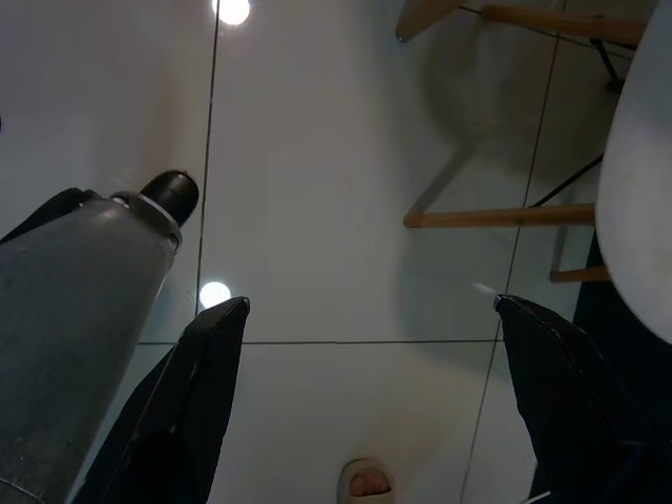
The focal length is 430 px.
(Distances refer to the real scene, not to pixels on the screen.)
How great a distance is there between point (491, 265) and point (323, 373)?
373 mm

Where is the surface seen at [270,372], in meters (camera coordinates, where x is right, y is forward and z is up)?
(-0.109, 0.702, -0.207)

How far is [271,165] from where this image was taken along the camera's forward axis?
62.6cm

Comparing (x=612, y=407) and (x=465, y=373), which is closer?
(x=612, y=407)

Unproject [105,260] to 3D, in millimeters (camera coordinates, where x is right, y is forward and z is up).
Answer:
(-93, 172, -6)

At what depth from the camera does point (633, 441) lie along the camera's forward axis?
2.59 inches

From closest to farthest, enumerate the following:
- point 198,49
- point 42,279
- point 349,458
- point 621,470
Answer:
1. point 621,470
2. point 42,279
3. point 198,49
4. point 349,458

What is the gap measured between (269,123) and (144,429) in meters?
0.586

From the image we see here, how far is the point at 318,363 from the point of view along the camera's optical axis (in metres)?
0.724

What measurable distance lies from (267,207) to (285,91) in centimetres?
16.7

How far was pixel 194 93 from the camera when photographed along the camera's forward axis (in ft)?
1.903

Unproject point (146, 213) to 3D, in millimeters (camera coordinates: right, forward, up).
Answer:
(-111, 248, 19)

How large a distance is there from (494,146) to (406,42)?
0.833 feet

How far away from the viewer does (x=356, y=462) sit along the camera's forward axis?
789mm

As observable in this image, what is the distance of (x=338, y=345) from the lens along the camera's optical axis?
731 millimetres

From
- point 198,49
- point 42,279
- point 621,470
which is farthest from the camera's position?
point 198,49

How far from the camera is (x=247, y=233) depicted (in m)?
0.637

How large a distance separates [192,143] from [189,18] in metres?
0.161

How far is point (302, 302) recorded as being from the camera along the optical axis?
2.281ft

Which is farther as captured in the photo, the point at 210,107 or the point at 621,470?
the point at 210,107

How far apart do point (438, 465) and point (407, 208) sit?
55.2 cm

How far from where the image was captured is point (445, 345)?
80.6 cm

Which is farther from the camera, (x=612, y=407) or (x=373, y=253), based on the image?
(x=373, y=253)
